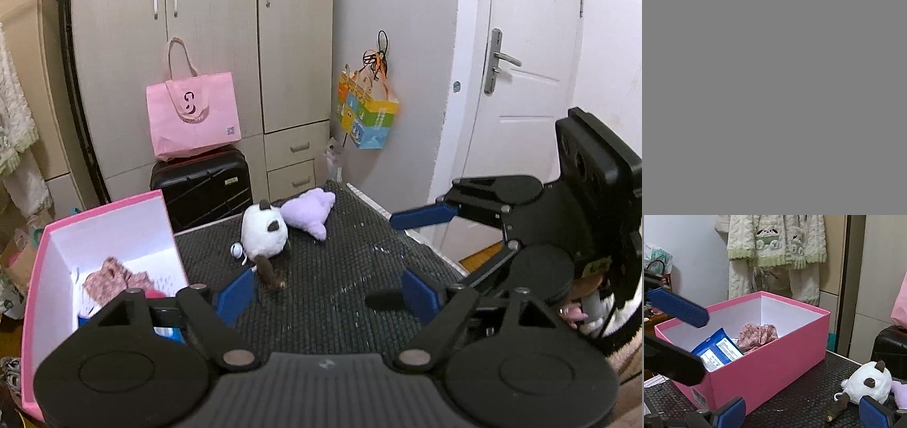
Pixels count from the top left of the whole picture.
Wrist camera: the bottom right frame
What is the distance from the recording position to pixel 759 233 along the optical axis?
1.080 meters

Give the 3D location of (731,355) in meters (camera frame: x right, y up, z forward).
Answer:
(-0.080, -0.060, 0.411)

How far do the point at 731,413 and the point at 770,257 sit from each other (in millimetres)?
1083

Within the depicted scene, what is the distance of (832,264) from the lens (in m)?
1.345

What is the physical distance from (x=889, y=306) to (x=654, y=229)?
4.867ft

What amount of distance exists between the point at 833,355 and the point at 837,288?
94.4cm

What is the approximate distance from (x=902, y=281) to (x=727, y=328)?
865 mm

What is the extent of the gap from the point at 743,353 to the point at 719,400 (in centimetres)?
15.8

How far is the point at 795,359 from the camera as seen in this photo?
40.5 cm

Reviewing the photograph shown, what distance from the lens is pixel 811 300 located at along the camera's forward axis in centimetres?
145.8

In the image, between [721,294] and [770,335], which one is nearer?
[770,335]

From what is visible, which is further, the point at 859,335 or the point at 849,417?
the point at 859,335

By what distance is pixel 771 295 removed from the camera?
562 millimetres

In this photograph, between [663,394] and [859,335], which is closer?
[663,394]

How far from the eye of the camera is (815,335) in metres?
0.436

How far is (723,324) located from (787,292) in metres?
1.155

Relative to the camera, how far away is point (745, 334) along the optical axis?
0.452 m

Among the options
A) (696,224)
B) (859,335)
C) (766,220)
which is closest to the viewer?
(766,220)

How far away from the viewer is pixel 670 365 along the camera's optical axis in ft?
0.360

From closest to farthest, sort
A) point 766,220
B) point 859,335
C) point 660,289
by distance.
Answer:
point 660,289
point 766,220
point 859,335

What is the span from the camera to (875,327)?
1.141 m

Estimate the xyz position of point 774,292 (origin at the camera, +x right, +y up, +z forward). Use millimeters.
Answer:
(-6, 215, 1692)

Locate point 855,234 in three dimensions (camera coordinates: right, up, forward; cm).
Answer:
(47.3, 54.5, 128.6)
